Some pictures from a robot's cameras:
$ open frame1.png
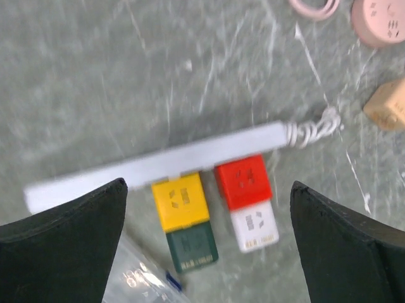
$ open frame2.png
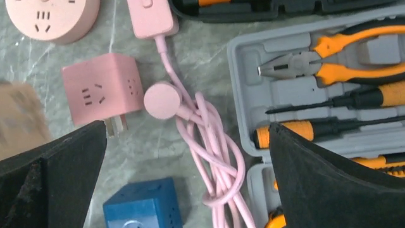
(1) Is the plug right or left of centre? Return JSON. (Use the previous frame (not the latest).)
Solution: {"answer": "right"}
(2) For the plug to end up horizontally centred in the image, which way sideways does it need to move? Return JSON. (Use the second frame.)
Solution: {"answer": "right"}
